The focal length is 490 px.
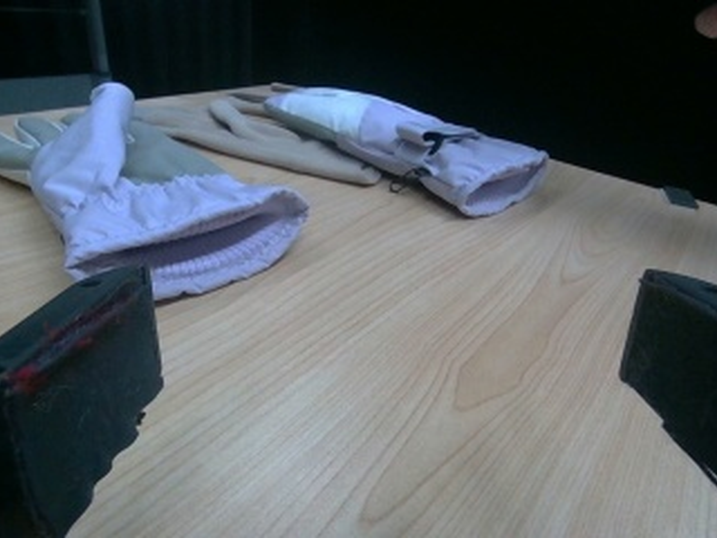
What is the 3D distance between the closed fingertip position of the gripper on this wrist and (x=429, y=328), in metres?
0.11

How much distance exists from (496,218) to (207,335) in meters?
0.22

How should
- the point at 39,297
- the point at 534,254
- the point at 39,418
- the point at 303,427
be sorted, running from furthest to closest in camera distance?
the point at 534,254 > the point at 39,297 > the point at 303,427 > the point at 39,418

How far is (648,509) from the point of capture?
154mm

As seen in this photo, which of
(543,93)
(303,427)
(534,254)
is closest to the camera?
(303,427)

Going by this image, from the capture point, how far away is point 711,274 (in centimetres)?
30.4

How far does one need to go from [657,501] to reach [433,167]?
0.24 m

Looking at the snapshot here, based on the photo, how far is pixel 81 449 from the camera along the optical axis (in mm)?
66

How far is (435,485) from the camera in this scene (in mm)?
153

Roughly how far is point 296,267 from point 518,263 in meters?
0.13

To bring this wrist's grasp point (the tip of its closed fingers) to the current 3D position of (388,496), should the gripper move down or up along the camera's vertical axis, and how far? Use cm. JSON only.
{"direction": "down", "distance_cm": 6.1}

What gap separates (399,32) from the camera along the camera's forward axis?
637mm

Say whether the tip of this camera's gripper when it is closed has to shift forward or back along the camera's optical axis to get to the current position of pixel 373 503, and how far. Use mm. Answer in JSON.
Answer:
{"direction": "forward", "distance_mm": 31}

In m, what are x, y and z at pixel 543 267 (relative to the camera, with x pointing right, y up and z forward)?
(0.108, 0.001, 0.288)

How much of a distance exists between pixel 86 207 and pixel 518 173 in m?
0.28

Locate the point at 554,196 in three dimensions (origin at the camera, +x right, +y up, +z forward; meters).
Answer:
(0.157, 0.058, 0.394)

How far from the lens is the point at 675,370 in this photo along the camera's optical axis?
0.08m

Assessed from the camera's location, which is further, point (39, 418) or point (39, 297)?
point (39, 297)

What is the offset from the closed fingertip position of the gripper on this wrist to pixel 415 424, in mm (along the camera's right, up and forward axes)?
(14, -48, 59)

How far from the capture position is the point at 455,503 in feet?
0.48

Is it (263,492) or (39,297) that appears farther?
(39,297)

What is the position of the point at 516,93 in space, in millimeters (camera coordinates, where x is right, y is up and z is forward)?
(179, 200, 556)

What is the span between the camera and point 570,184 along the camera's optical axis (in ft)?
1.38

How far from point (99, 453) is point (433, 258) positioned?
0.753 ft

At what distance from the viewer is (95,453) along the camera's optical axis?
6.9 centimetres

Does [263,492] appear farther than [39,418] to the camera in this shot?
Yes

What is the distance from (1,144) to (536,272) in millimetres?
345
